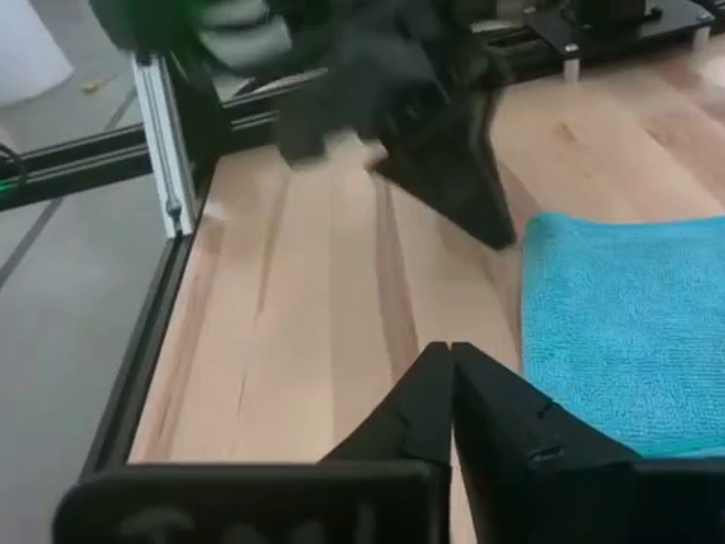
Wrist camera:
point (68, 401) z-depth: 270 millimeters.
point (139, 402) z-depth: 257 millimeters.
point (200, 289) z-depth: 313 millimeters.
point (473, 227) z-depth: 238 millimeters.
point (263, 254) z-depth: 323 millimeters.
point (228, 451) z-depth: 223 millimeters.
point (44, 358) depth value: 301 millimeters.
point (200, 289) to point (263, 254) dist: 44 millimeters.
